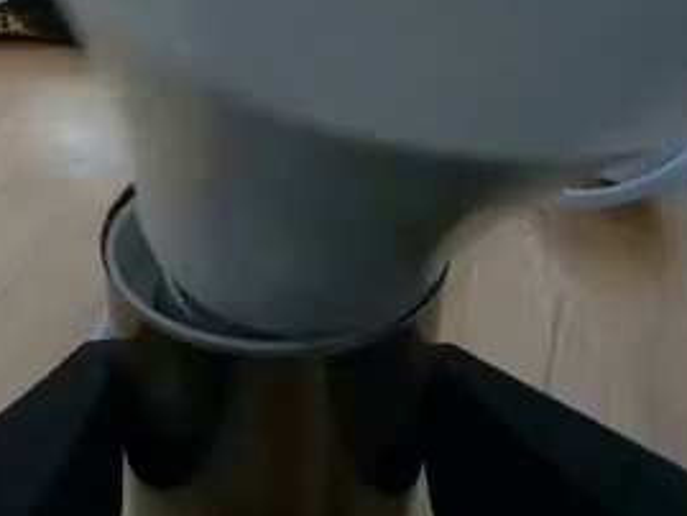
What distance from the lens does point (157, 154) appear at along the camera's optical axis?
7.2cm

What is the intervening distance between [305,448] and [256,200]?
0.03 metres

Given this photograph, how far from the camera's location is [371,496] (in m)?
0.10

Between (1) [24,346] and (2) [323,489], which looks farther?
(1) [24,346]

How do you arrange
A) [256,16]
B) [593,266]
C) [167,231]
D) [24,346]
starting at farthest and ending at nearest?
[593,266] → [24,346] → [167,231] → [256,16]

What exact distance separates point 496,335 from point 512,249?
0.04 m

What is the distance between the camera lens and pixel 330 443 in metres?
0.09

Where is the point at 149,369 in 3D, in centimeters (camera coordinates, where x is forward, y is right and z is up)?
(8.4, -2.0, -1.2)

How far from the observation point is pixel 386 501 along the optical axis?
9.8 cm

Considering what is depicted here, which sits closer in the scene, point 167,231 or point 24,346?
point 167,231

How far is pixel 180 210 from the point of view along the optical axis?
7.5cm

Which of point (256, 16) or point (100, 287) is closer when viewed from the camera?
point (256, 16)

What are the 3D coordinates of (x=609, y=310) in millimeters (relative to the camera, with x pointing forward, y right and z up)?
(205, 60, -12)

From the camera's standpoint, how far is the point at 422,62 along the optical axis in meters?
0.06

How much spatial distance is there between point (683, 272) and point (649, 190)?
29 millimetres

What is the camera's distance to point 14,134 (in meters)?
0.27

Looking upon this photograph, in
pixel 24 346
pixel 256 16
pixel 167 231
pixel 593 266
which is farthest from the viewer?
pixel 593 266

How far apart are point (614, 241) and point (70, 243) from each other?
0.473ft

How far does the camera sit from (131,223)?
86 millimetres

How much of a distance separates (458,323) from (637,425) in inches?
1.69

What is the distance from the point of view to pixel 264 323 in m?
0.08

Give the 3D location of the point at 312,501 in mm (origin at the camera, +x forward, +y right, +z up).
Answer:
(91, -4, -26)

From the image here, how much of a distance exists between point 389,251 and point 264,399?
2.0 cm
